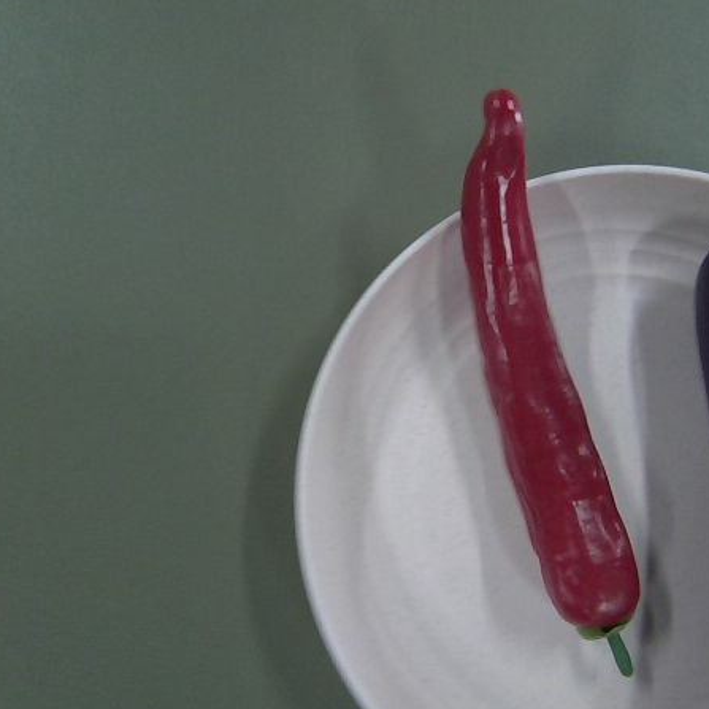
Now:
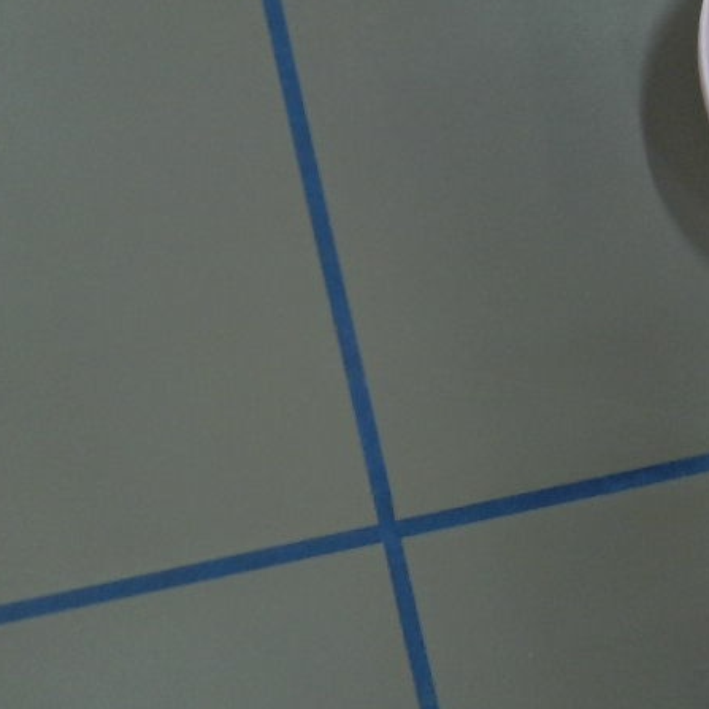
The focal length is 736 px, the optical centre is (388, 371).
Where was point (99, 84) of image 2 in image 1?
out of view
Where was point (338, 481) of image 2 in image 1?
out of view
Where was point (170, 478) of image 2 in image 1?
out of view
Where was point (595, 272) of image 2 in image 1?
[105, 657]
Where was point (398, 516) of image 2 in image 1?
out of view
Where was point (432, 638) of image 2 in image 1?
out of view
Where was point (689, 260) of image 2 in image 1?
[251, 688]
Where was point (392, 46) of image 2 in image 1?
out of view
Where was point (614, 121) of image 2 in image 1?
[214, 442]
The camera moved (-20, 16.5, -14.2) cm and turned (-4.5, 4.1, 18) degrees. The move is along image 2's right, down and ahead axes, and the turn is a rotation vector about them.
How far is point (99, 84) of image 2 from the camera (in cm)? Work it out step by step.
Same point in image 1: out of view, so can't triangulate
Depth ≈ 39.6 cm
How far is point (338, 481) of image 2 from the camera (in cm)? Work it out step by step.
Same point in image 1: out of view, so can't triangulate
Depth ≈ 39.6 cm
